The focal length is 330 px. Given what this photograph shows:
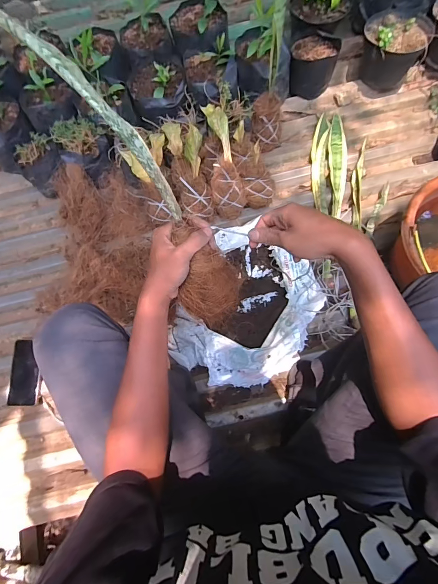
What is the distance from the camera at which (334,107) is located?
3.185 feet

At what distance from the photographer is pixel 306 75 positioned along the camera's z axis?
937 mm

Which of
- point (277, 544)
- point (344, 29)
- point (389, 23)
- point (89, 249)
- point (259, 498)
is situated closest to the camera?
point (277, 544)

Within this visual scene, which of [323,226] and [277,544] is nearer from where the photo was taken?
[277,544]

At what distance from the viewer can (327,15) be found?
903 millimetres

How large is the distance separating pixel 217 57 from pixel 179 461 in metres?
0.96

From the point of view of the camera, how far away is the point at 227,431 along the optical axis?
75.9cm

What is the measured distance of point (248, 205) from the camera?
0.87 m

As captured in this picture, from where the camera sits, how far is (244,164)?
32.96 inches

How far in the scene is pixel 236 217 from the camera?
86.3 centimetres

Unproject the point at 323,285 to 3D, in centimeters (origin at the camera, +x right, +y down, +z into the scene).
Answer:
(25.0, -1.7, 79.3)

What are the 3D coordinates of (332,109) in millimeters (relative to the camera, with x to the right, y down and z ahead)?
(335, -542, 968)

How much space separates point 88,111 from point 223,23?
436 millimetres

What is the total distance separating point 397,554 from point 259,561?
11.9 centimetres

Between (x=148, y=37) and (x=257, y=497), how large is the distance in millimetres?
1128

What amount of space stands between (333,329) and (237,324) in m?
0.23

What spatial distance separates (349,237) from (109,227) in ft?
2.13

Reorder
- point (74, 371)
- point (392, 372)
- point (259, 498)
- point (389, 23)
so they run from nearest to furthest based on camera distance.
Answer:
point (392, 372) → point (74, 371) → point (259, 498) → point (389, 23)

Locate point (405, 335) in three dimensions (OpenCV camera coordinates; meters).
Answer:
(0.207, 0.048, 0.370)

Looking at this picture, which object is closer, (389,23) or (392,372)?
(392,372)

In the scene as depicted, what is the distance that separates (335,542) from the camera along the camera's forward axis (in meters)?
0.30

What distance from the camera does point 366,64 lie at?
36.26 inches

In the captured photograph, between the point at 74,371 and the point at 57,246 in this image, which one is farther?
the point at 57,246
